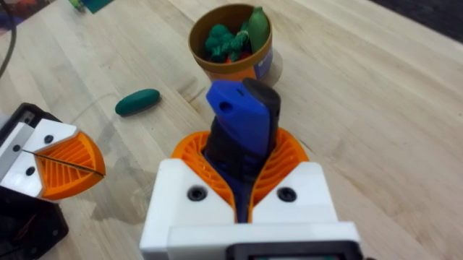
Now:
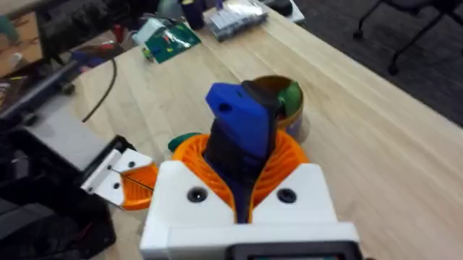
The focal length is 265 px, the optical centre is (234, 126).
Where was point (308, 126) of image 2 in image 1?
[280, 61]
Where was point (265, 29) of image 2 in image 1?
out of view
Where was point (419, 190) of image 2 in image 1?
[414, 117]
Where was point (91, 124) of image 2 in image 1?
[17, 98]
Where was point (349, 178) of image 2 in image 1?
[334, 116]
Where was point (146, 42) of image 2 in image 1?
out of view
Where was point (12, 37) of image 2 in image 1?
out of view
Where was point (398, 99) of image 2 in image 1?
[380, 17]
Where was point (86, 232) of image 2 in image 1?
[29, 228]
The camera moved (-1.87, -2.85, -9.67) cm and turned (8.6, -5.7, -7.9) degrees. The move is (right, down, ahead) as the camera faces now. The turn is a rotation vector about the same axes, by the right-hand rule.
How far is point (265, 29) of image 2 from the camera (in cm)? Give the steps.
Match in image 1: out of view, so can't triangulate
Depth by eye ~ 85.9 cm
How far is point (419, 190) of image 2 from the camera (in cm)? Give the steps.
Match in image 1: (414, 117)
Lens distortion: small
With the camera's turn undone = (414, 117) rotated by (-8.6, 5.7, 7.9) degrees = (455, 187)
Shift in x = 455 - 419 = 36 px
Pixels from centre = 455 - 234 = 221 px
Depth = (focal length * move right - pixels from centre * move ahead) / shift = (265 * (-1.87) - 221 * (-9.67)) / 36 = (-495.55 - (-2137.07)) / 36 = 1641.52 / 36 = 45.6 cm
